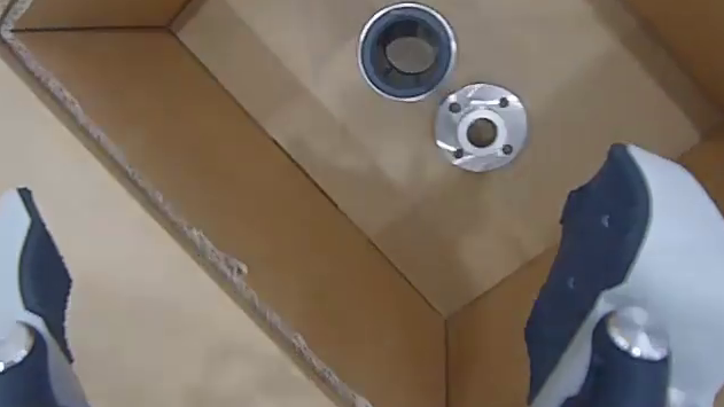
**Question:** Would the silver holed disc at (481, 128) be cut away before the middle if you cropped the photo bit by bit from its right side?
**Answer:** yes

**Question:** Is the horizontal gap from the silver holed disc to the left edge bigger than half the image width?
**Answer:** yes

